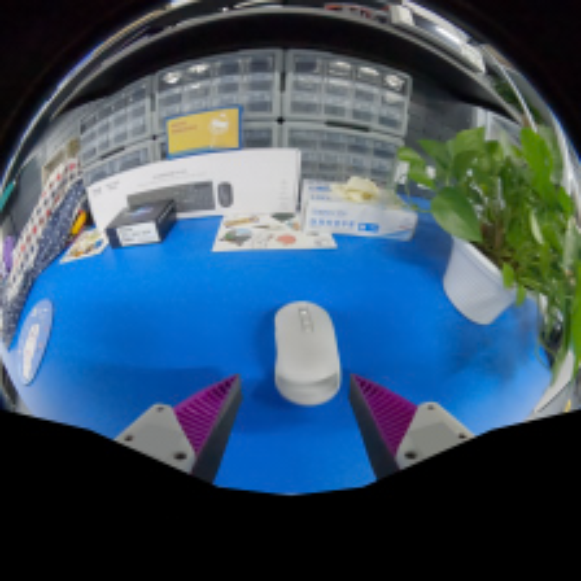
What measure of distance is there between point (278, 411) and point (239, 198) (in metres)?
0.387

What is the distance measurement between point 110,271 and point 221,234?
0.231m

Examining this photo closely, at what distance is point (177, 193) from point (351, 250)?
1.191ft

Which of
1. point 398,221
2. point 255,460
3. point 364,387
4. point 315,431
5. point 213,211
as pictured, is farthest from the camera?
point 213,211

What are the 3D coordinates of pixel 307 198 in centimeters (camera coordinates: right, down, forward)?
(2.8, -15.9, 37.3)

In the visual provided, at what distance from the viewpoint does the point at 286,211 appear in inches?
17.70

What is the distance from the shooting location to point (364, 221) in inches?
15.18

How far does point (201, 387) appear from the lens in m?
0.199

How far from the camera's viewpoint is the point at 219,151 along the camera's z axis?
34.8cm

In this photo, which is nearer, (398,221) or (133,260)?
(133,260)

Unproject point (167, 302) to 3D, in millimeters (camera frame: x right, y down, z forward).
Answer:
(-168, 17, 275)

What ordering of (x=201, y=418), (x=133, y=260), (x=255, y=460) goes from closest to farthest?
(x=201, y=418), (x=255, y=460), (x=133, y=260)

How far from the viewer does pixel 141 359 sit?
212 mm

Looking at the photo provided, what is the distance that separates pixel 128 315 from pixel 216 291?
0.136 m

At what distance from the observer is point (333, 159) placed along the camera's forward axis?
17.14 inches

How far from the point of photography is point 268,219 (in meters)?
0.436

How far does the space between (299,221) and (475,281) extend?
0.333m

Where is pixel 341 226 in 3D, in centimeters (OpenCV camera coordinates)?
(9.1, -11.4, 39.5)

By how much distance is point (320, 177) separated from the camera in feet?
1.533

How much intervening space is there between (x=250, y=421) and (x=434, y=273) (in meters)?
0.366

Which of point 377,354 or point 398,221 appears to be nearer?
point 377,354

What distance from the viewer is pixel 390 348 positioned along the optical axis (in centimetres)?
24.0

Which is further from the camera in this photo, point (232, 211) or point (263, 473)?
point (232, 211)
